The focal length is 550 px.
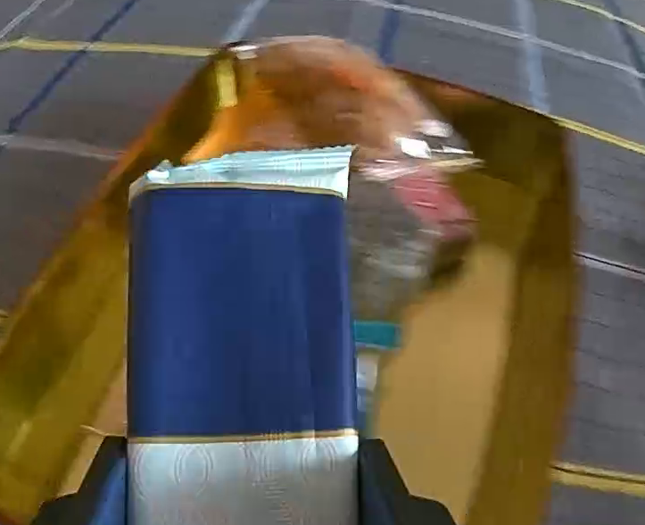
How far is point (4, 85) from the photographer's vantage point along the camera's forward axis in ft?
1.060

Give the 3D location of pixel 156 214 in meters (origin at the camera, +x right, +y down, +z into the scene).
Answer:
(-0.038, -0.011, 0.123)

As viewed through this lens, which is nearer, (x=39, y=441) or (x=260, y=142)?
(x=39, y=441)

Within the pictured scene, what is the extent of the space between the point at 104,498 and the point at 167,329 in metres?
0.039

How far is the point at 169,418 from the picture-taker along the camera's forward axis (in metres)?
0.106

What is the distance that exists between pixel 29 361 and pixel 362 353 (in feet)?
0.386

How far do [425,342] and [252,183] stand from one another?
0.379 ft

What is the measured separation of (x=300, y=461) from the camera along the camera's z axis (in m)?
0.108

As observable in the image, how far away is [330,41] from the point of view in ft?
0.754

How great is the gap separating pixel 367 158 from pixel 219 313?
10.0 centimetres

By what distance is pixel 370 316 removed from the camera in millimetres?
188

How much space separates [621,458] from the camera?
0.621 feet

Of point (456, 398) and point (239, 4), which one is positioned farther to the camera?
point (239, 4)

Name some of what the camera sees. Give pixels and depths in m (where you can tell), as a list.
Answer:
- clear-wrapped brownish snack [324, 98]
- blue-and-pale-patterned foil snack packet [242, 364]: 0.116 m

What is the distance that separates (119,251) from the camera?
0.713 feet

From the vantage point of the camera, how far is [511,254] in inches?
9.77

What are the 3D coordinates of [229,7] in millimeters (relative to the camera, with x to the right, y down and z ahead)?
(-65, -196, 384)

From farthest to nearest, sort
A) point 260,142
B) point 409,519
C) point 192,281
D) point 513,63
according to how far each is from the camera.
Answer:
point 513,63, point 260,142, point 192,281, point 409,519
